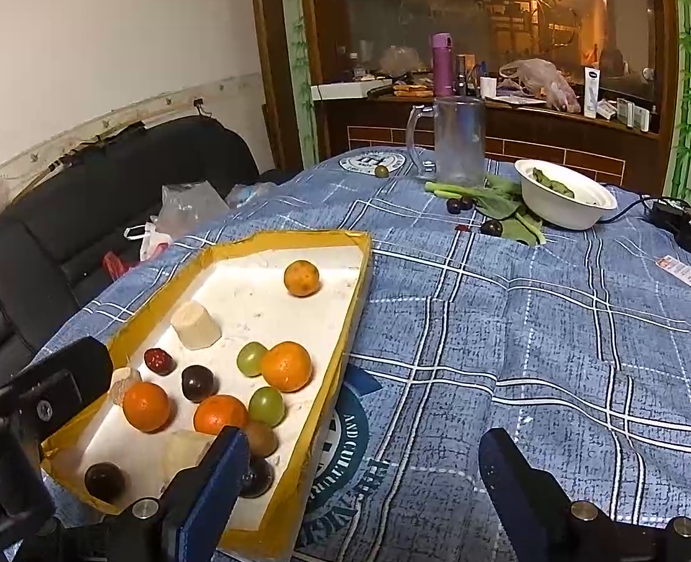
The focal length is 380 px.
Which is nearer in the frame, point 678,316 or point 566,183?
point 678,316

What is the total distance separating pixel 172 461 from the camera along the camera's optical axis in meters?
0.18

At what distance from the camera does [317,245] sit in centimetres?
37.9

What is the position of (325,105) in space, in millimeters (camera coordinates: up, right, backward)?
(680, -81, -1361)

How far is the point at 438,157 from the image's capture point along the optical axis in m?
0.56

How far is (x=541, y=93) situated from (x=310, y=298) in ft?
3.56

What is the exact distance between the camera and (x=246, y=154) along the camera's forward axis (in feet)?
4.72

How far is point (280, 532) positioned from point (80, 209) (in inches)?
43.51

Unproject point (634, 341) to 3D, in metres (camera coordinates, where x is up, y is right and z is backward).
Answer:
(-0.044, 0.253, -0.259)

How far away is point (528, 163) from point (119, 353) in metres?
0.54

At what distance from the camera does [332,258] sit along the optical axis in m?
0.38

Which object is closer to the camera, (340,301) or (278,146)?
(340,301)

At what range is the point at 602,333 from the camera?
274 mm

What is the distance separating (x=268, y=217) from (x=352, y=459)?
1.174 ft

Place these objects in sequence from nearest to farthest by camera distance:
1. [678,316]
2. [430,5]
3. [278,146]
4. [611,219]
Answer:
[678,316] → [611,219] → [430,5] → [278,146]

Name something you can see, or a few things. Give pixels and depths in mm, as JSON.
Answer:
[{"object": "tray", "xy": [350, 324], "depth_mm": 243}]

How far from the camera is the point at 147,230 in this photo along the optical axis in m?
1.01

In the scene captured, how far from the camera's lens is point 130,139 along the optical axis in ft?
3.55
